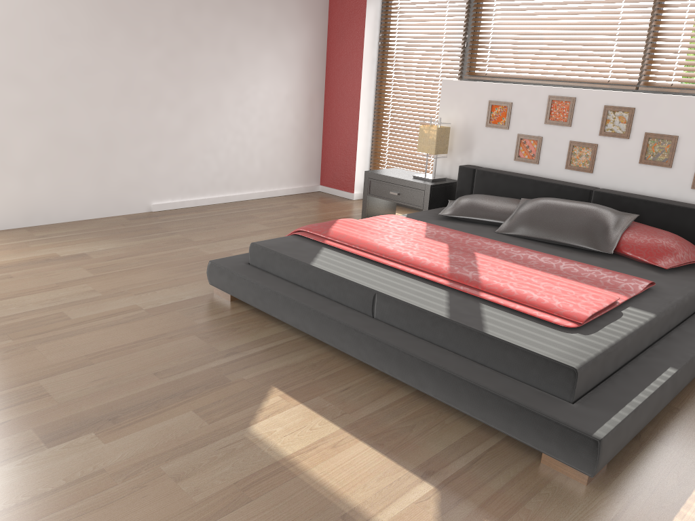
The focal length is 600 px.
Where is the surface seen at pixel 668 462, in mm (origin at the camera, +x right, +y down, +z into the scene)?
(1106, 696, 2076)

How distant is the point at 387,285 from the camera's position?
271cm

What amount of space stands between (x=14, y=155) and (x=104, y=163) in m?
0.64

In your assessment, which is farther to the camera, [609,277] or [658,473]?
[609,277]

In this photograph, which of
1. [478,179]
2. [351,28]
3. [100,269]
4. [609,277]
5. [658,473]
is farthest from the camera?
[351,28]

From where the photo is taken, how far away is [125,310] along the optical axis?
303cm

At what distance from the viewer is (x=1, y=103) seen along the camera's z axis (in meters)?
4.04

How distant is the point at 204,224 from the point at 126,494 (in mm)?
3144

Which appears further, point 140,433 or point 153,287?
point 153,287

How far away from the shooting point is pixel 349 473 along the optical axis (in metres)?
1.91

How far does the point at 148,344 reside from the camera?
106 inches

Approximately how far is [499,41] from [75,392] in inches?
160

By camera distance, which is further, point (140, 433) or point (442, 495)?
point (140, 433)

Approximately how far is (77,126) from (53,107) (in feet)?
0.66

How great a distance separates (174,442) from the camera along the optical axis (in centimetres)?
201

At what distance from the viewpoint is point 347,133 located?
5901 mm

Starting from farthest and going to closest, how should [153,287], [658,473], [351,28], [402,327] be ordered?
[351,28]
[153,287]
[402,327]
[658,473]

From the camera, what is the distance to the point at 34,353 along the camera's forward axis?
8.33ft

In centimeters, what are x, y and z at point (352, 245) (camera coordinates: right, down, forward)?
(3, -8, 317)

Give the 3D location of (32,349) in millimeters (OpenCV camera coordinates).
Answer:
(-1347, 381, 2572)

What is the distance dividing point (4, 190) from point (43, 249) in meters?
0.68

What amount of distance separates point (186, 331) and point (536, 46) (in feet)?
11.4

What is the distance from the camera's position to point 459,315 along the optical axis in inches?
95.2
